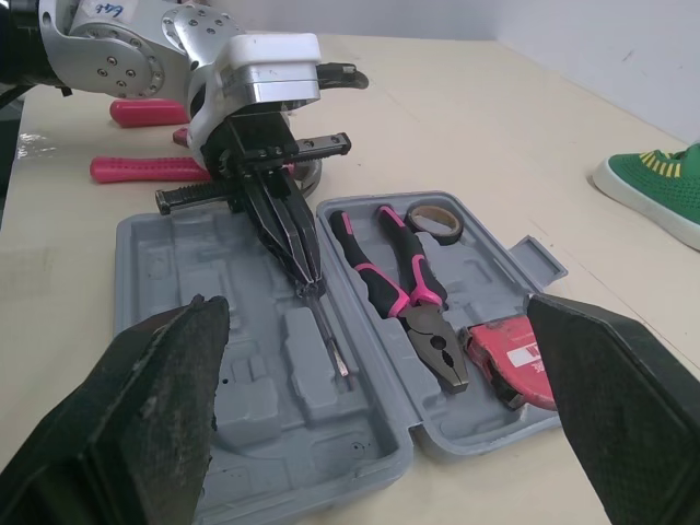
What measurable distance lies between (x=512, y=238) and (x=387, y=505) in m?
0.233

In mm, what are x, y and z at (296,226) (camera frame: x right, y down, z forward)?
(-31, -25, 253)

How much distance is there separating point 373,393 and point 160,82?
232 millimetres

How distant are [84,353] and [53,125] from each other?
0.877 ft

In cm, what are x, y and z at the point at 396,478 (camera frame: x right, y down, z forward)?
(1.8, 8.3, 17.0)

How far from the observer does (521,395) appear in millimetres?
213

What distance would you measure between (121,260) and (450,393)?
19.1 cm

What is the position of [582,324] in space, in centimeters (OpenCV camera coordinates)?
(4.3, 1.0, 7.8)

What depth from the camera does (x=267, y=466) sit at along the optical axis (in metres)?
0.172

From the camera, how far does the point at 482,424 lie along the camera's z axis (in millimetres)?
205

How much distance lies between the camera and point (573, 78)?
0.733 metres

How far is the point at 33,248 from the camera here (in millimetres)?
255

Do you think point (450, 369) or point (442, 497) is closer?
point (442, 497)

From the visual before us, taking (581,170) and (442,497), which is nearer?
(442,497)

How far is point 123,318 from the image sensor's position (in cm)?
21.3

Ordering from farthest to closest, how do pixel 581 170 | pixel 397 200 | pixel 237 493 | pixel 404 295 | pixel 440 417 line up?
pixel 581 170 > pixel 397 200 > pixel 404 295 > pixel 440 417 > pixel 237 493

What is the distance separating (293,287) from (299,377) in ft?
0.208

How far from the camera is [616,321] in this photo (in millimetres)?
74

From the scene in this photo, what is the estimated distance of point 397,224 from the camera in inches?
11.89

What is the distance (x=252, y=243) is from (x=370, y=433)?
5.44 inches

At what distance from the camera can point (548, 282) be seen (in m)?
0.279

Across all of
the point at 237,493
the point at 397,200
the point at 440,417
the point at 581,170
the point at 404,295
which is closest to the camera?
the point at 237,493
